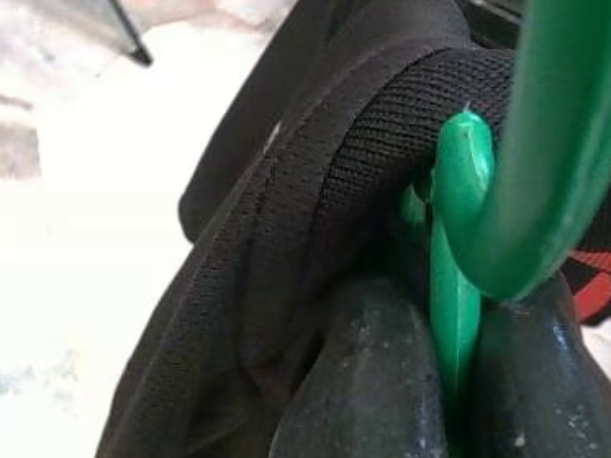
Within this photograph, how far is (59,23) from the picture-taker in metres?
1.175

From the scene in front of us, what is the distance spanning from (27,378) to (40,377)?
1.3 cm

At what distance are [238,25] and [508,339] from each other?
129.5 centimetres

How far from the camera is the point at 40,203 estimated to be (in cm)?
93.5

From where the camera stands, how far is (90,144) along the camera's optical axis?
1018mm

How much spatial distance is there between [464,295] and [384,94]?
0.027 meters

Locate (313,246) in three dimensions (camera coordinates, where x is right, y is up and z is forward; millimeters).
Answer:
(1, -2, 83)

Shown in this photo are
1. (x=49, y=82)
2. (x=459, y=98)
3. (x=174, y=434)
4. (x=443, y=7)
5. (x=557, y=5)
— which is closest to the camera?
(x=557, y=5)

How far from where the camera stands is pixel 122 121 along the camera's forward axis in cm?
106.0

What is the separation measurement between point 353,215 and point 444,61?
22mm

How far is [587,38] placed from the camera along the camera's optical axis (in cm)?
5.6

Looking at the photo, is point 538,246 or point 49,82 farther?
point 49,82

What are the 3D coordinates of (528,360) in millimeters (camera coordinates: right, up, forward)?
(21, -13, 60)

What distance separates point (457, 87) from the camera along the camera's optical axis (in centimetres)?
7.8

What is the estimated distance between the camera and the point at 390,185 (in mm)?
79

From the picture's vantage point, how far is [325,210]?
0.080 meters

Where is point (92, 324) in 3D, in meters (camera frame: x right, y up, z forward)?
(-0.260, -0.120, 0.842)

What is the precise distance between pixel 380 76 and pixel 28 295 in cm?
84.8

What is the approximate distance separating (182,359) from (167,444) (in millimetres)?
20

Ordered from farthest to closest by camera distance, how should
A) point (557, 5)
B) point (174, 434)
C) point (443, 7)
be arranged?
point (443, 7) → point (174, 434) → point (557, 5)

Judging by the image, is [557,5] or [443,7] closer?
[557,5]

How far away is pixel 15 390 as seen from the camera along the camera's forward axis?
30.45 inches

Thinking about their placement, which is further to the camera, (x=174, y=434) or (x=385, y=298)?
(x=174, y=434)
